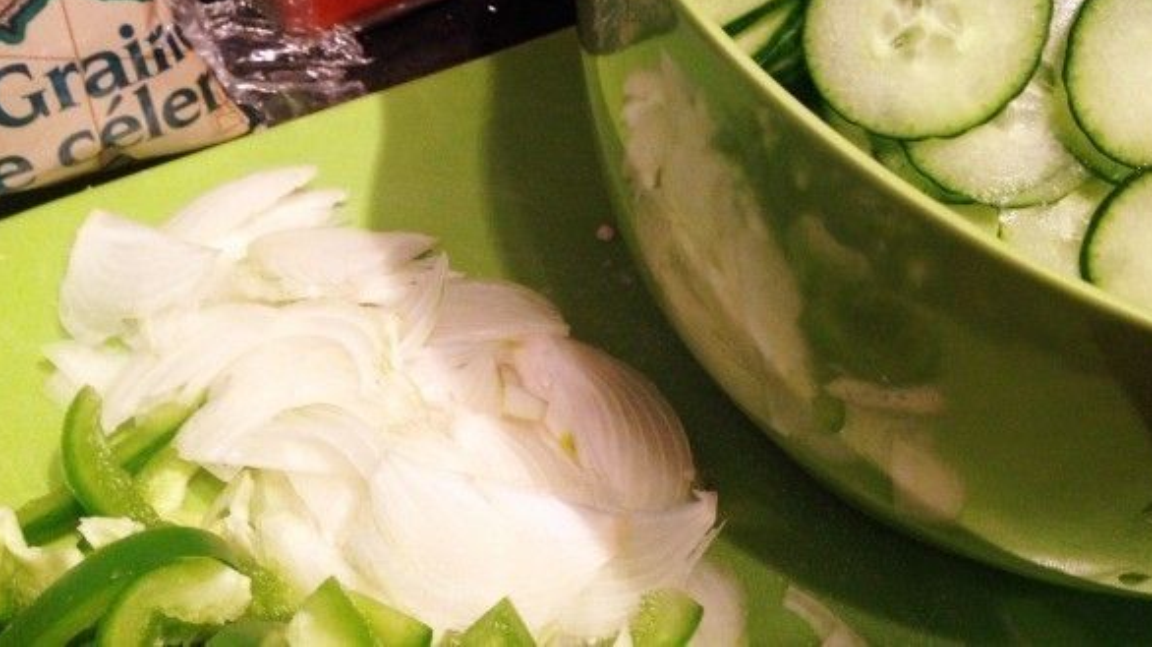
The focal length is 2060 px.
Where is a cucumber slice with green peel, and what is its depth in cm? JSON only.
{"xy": [928, 22], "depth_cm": 39.9}
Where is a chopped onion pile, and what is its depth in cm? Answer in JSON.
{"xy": [384, 410], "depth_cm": 46.2}
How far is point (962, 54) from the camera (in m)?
0.396
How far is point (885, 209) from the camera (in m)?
0.356
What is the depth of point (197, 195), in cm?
49.6
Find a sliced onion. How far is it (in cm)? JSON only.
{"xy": [610, 421], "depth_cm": 46.6}
